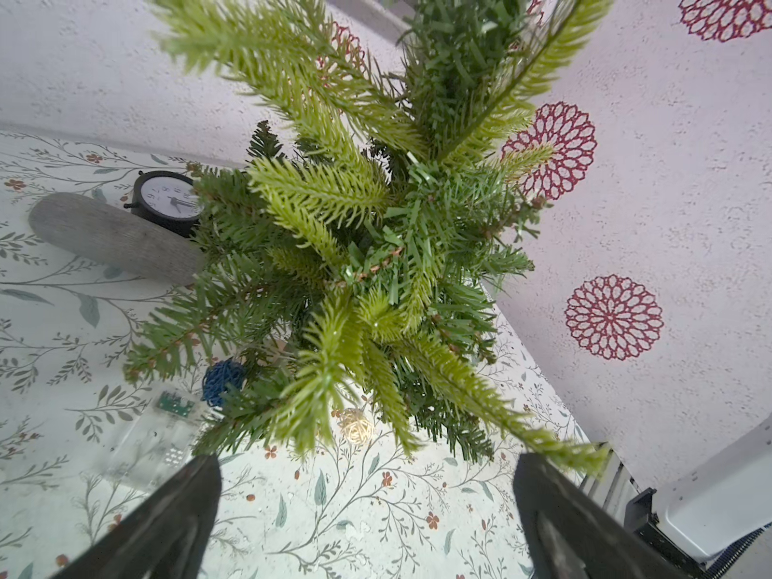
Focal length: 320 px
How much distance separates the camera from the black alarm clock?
40.8cm.

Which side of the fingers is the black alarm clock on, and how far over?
Left by 26.4cm.

